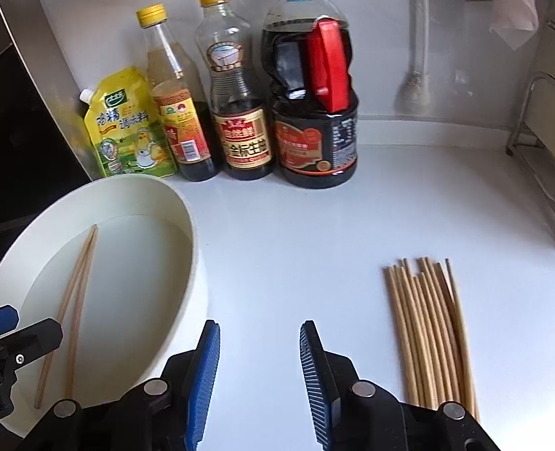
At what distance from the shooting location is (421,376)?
0.660ft

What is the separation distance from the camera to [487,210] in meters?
0.315

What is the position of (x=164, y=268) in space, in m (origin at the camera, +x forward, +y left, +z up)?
(0.283, 0.112, -0.041)

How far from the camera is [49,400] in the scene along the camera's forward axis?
0.191 m

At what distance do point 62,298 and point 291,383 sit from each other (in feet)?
0.873

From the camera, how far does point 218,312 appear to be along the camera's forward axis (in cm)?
27.1

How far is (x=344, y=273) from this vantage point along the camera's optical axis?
283mm

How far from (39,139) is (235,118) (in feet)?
0.949

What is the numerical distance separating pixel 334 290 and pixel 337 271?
2.1 centimetres

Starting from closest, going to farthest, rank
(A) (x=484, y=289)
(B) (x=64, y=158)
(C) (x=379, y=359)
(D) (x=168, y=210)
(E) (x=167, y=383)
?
(E) (x=167, y=383)
(C) (x=379, y=359)
(A) (x=484, y=289)
(D) (x=168, y=210)
(B) (x=64, y=158)

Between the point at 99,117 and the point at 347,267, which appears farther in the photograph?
the point at 99,117

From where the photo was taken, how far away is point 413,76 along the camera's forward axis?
1.136ft

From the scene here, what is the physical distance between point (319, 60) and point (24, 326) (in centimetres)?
43.8

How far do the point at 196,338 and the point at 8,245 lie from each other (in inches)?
19.10

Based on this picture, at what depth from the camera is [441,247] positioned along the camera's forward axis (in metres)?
0.289

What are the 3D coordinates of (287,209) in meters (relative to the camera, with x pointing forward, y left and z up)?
(0.350, -0.012, 0.019)

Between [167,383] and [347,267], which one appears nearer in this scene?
[167,383]

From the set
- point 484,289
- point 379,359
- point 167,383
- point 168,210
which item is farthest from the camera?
point 168,210

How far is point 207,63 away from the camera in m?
0.284

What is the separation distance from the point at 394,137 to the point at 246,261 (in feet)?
0.928

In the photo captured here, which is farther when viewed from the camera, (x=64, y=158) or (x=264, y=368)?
(x=64, y=158)

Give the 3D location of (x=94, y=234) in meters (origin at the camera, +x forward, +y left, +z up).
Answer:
(0.330, 0.227, -0.005)

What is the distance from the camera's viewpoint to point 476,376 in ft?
0.639
